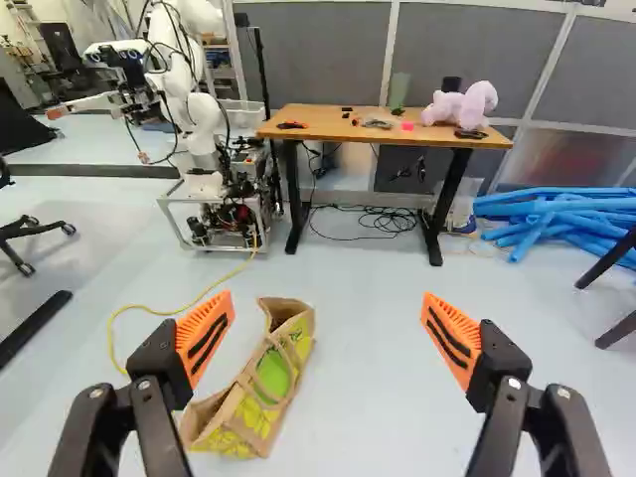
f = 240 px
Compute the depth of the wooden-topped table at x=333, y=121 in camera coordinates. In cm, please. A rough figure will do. 110 cm.
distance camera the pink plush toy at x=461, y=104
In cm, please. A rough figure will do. Around 101 cm.
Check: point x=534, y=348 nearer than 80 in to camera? yes
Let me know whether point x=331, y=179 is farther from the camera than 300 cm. no
